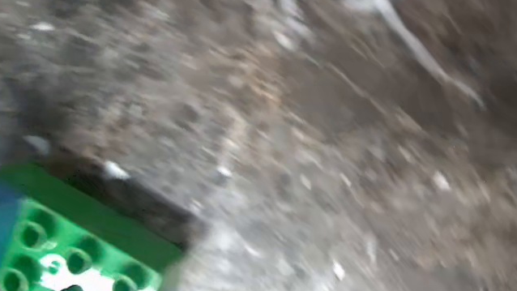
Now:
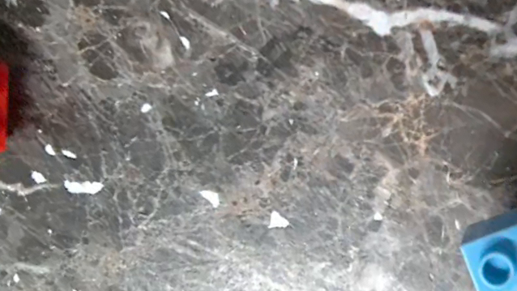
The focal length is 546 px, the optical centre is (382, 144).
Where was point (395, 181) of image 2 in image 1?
[243, 133]
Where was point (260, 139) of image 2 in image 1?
[97, 81]
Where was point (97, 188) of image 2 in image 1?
out of view
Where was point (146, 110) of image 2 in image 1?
out of view
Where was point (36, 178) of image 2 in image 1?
out of view
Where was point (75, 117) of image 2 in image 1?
out of view
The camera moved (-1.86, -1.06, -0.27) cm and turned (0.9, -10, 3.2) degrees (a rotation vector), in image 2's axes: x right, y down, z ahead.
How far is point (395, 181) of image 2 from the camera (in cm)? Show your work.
Same point in image 1: (243, 133)
Lens distortion: small
Without the rotation = (243, 133) rotated by (-0.9, 10, -3.2) degrees = (341, 147)
Disparity in x = 341 − 395 = -54 px
Pixels from centre = 341 − 382 = -41 px
Depth = (focal length × move right − pixels from centre × move ahead) ÷ disparity = (546 × (-1.86) − (-41) × (-0.27)) ÷ (-54) = (-1015.56 − 11.07) ÷ (-54) = -1026.63 ÷ (-54) = 19.0 cm
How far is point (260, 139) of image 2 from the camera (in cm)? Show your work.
Same point in image 1: (97, 81)
Lens distortion: small
Without the rotation = (97, 81) rotated by (-0.9, 10, -3.2) degrees = (207, 106)
Disparity in x = 207 − 260 = -53 px
Pixels from centre = 207 − 382 = -175 px
Depth = (focal length × move right − pixels from centre × move ahead) ÷ disparity = (546 × (-1.86) − (-175) × (-0.27)) ÷ (-53) = (-1015.56 − 47.25) ÷ (-53) = -1062.81 ÷ (-53) = 20.1 cm
